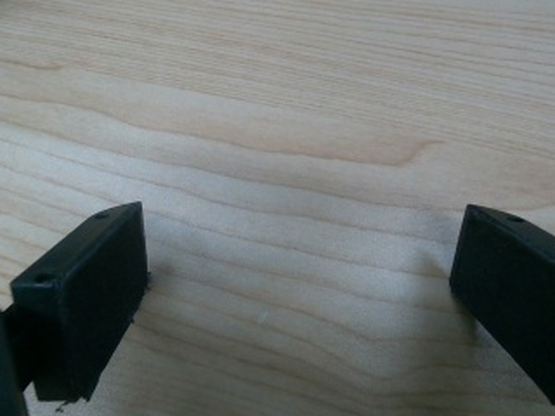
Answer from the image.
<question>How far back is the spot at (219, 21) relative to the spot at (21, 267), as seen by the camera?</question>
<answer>approx. 4.6 cm</answer>
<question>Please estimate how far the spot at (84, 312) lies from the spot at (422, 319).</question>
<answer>approx. 8.1 cm</answer>
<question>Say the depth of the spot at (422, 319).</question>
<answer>approx. 10.0 cm</answer>
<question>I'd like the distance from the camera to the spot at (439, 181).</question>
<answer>approx. 11.9 cm</answer>
